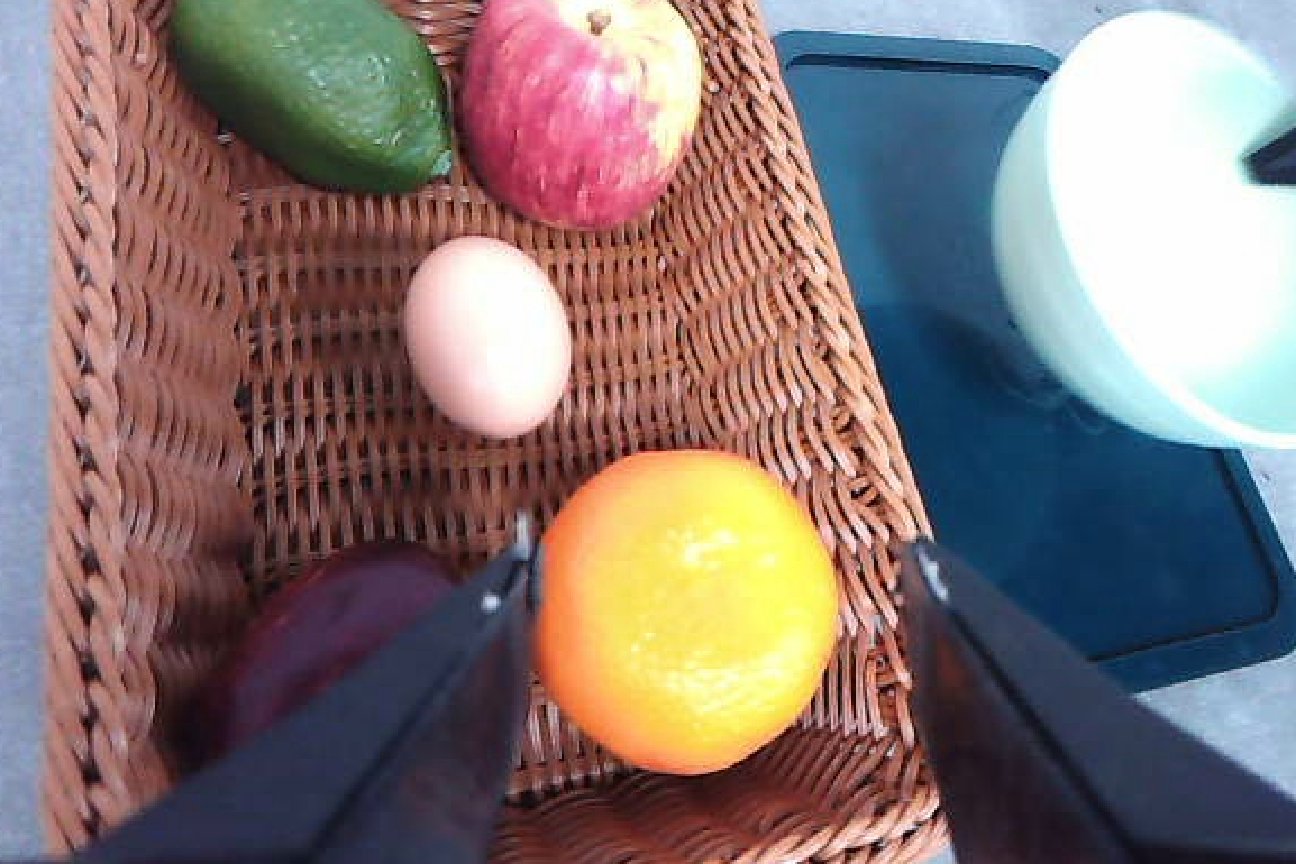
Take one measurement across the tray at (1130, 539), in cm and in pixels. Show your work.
Real size ≈ 27.4 cm
Edges: (875, 36), (1176, 680)
Size in pixels = √((1176 − 875)² + (680 − 36)²) = 711 px
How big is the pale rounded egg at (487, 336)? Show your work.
Real size ≈ 5.6 cm
Edges: (487, 239), (487, 436)
Size in pixels = 436 − 239 = 197 px
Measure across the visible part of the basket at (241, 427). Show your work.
Real size ≈ 19.7 cm
Edges: (51, 350), (869, 361)
Size in pixels = √((869 − 51)² + (361 − 350)²) = 818 px
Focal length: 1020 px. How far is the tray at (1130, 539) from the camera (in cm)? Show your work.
Depth = focal length × real size / size in pixels = 1020 × 27.4 / 711 = 39.3 cm
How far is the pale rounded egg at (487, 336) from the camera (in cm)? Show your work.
Depth = focal length × real size / size in pixels = 1020 × 5.6 / 197 = 29.0 cm
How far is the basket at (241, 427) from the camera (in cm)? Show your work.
Depth = focal length × real size / size in pixels = 1020 × 19.7 / 818 = 24.6 cm
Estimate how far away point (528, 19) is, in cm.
28.0
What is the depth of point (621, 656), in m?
0.228
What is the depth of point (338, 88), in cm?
27.6
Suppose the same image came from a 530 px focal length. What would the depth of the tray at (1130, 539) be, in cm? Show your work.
Depth = focal length × real size / size in pixels = 530 × 27.4 / 711 = 20.4 cm
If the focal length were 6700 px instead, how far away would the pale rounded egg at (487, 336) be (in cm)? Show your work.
Depth = focal length × real size / size in pixels = 6700 × 5.6 / 197 = 190.5 cm
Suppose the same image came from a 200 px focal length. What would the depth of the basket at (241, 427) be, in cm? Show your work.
Depth = focal length × real size / size in pixels = 200 × 19.7 / 818 = 4.8 cm
